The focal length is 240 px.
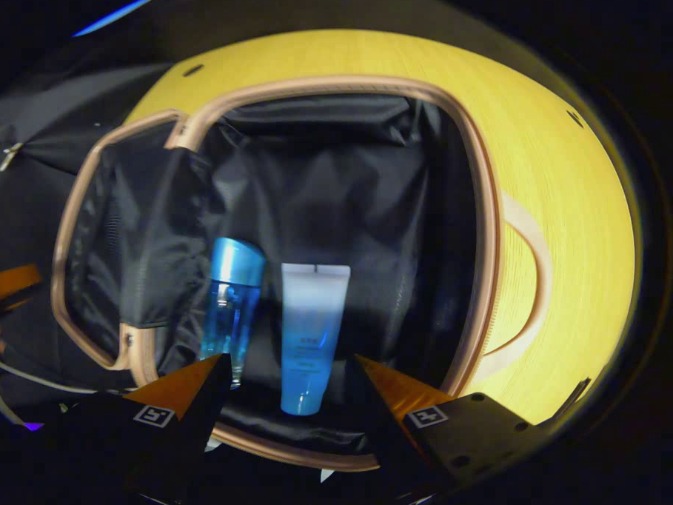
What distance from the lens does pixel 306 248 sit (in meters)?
0.219

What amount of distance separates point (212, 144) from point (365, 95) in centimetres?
16.2

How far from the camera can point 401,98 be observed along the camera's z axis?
0.159m

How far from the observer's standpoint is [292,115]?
0.186 m

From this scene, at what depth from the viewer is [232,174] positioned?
23.1 centimetres

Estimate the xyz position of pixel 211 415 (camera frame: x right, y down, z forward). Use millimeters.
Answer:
(-56, 93, 80)

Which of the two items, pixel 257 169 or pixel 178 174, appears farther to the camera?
pixel 257 169

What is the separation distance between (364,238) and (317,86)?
163mm

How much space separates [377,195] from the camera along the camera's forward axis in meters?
0.212

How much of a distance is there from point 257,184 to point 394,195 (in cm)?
14.1

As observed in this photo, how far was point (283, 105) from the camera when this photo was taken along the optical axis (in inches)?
7.04

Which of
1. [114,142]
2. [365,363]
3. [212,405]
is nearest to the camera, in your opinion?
[212,405]

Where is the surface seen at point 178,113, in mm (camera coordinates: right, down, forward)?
(-166, -187, 183)

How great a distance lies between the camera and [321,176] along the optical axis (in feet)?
0.744

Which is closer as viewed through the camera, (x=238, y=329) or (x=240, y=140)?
(x=238, y=329)

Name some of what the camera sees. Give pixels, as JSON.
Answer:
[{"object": "desk", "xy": [578, 211]}, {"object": "open suitcase", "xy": [478, 211]}]

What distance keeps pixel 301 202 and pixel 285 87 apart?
131mm

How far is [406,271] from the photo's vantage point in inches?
7.69
